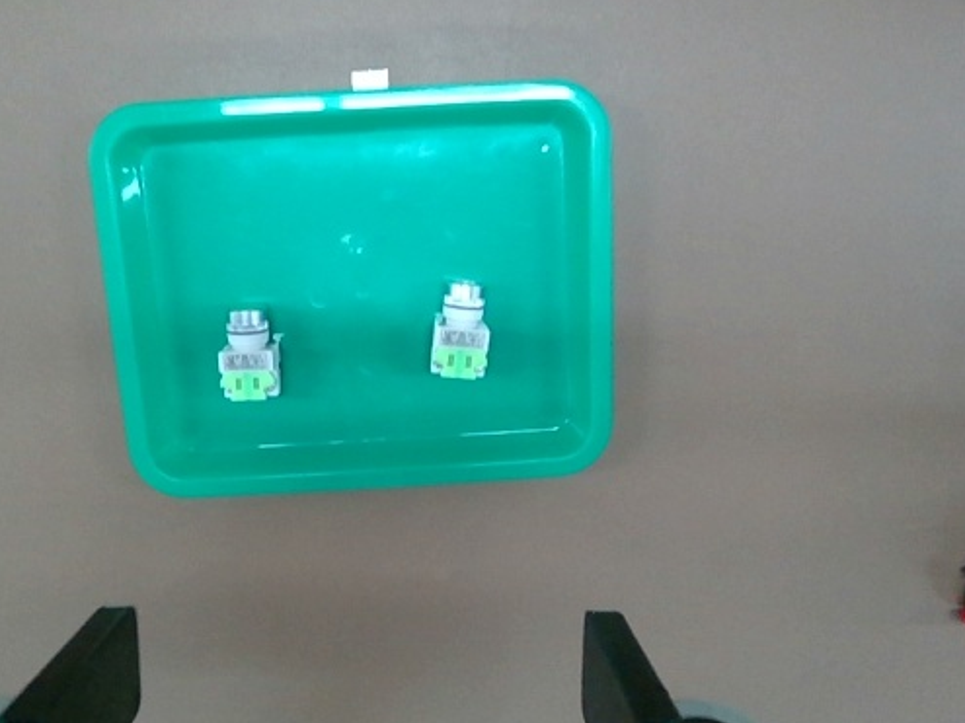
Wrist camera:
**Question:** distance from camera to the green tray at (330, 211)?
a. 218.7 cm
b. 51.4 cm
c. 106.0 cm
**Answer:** b. 51.4 cm

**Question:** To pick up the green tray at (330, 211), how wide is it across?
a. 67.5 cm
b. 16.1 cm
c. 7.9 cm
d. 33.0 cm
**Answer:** d. 33.0 cm

